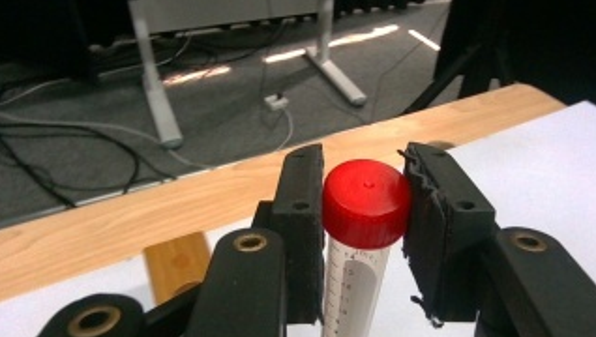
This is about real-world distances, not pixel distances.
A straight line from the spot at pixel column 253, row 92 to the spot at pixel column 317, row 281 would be 1.656 metres long.
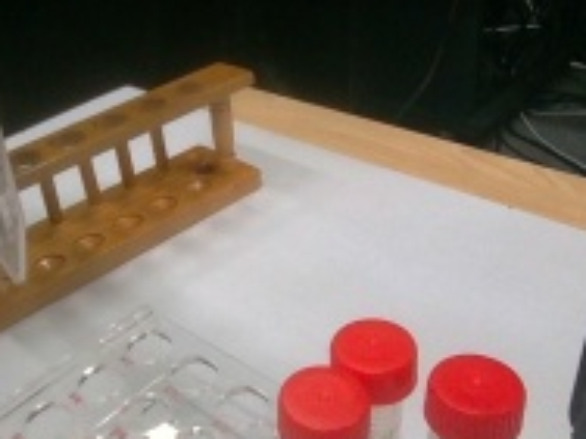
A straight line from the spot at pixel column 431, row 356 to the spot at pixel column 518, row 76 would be 1.722 metres long.
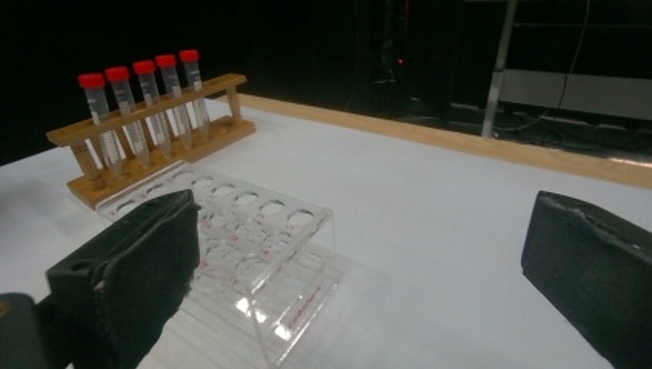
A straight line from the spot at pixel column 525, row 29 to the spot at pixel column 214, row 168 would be 1.702 metres long.
